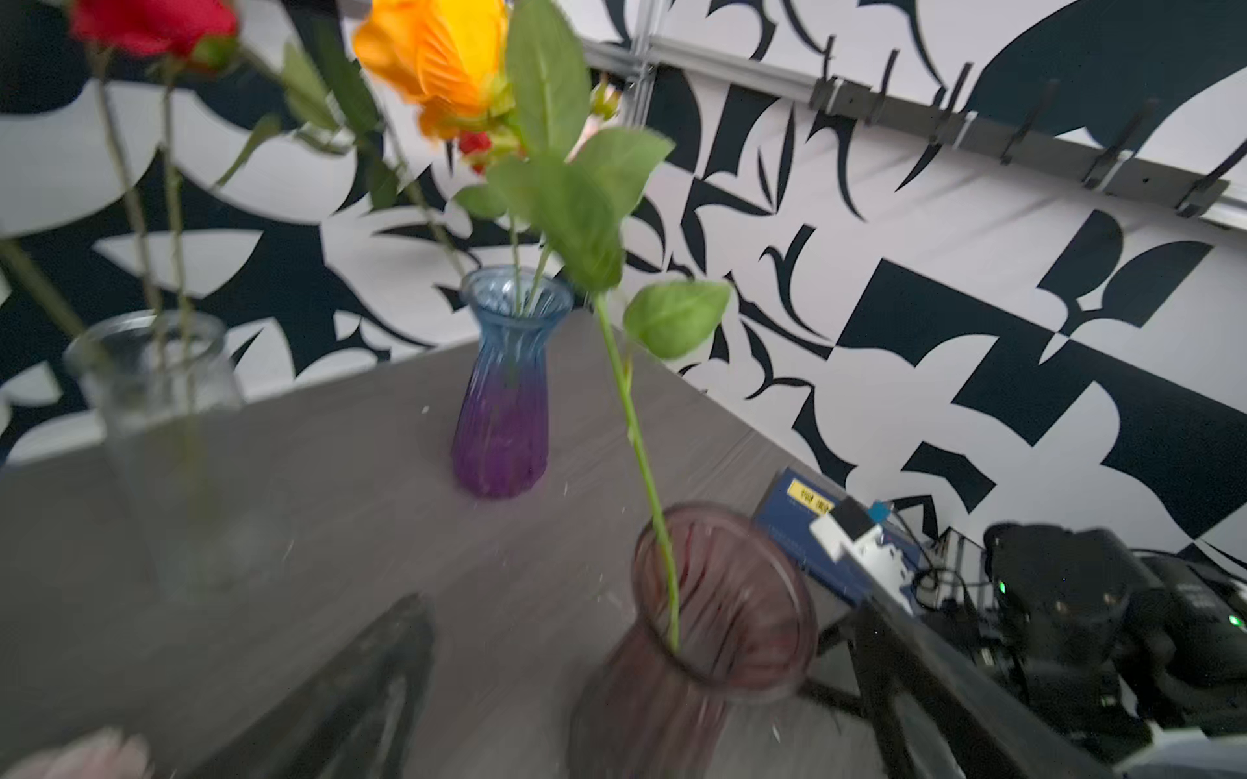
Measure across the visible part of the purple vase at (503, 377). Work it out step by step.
Actual size ~ 23.2 cm
Edges: (484, 496), (521, 271)
Size in pixels = sqrt((521 - 484)**2 + (496 - 271)**2) = 228 px
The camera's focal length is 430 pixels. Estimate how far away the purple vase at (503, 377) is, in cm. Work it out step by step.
Depth = focal length * actual size / size in pixels = 430 * 23.2 / 228 = 43.8 cm
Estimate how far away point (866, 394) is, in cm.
66.2
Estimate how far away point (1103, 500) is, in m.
0.53
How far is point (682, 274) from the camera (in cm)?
81.1
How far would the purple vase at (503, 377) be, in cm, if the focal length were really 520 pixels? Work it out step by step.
Depth = focal length * actual size / size in pixels = 520 * 23.2 / 228 = 52.9 cm
